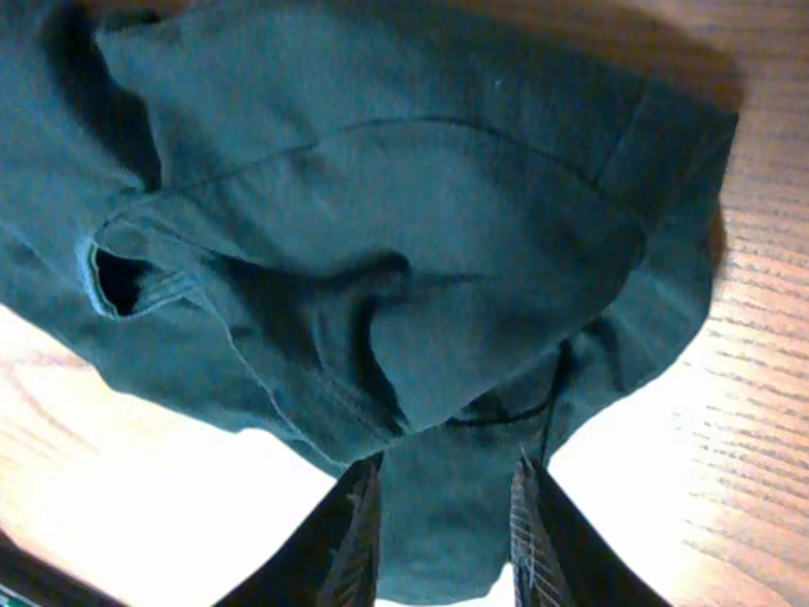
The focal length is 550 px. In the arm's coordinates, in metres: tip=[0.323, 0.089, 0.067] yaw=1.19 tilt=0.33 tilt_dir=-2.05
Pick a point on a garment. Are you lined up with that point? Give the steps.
Garment: pixel (341, 209)
Spot straight below the gripper: (506, 376)
Offset right in the image ~ -0.049 m
Offset up in the image ~ 0.035 m
Image right, in the arm's axes = (cos(yaw), sin(yaw)) = (cos(1.19), sin(1.19)) = (0.372, 0.928)
Image up, in the arm's axes = (-sin(yaw), cos(yaw)) = (-0.928, 0.372)
Move = offset right * image right + offset up * image up = -0.049 * (0.372, 0.928) + 0.035 * (-0.928, 0.372) = (-0.051, -0.032) m
Target = tip + move = (0.323, 0.089) + (-0.051, -0.032) = (0.272, 0.057) m
Distance to move = sqrt((-0.051)**2 + (-0.032)**2) = 0.060 m
Lined up (within 0.02 m)? 0.060 >= 0.02, so no
